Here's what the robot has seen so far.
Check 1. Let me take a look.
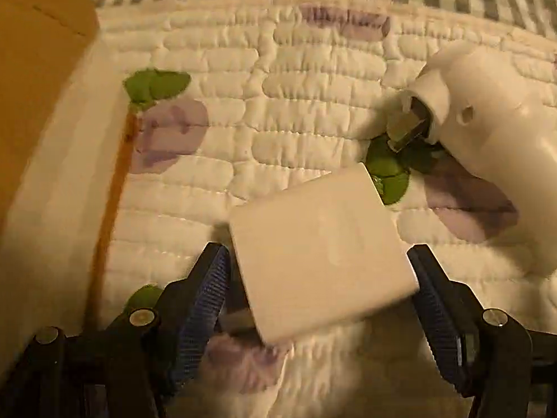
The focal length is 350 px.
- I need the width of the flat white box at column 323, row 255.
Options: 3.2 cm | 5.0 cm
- 5.0 cm
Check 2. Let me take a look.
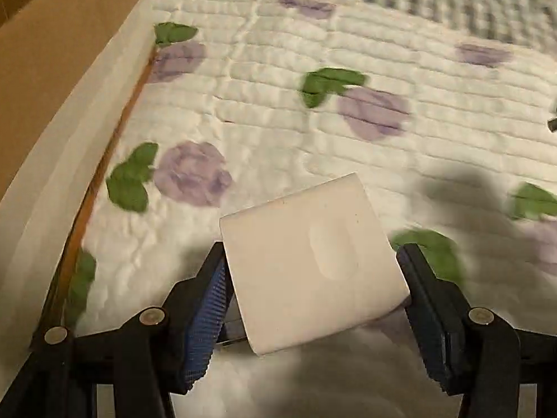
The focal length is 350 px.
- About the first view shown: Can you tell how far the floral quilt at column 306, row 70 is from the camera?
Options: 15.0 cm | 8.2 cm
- 15.0 cm
